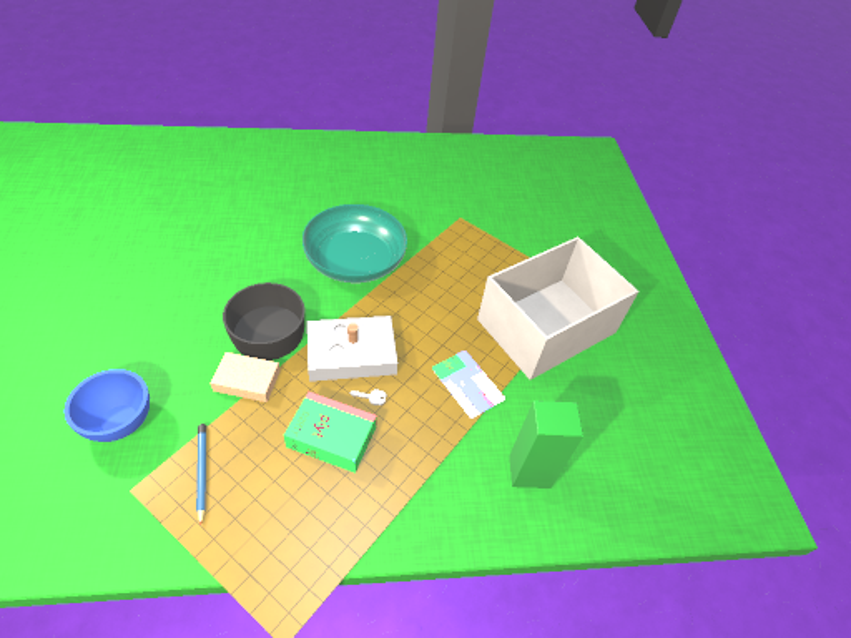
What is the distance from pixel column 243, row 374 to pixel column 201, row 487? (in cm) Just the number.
13.7
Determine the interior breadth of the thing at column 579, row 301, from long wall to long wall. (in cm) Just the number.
10.7
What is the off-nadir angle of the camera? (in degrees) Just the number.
39
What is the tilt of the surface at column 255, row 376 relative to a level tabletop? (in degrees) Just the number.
0
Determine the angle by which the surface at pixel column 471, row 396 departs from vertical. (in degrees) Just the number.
90
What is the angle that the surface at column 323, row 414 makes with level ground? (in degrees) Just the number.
0
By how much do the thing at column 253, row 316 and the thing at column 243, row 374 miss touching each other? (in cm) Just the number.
0.7
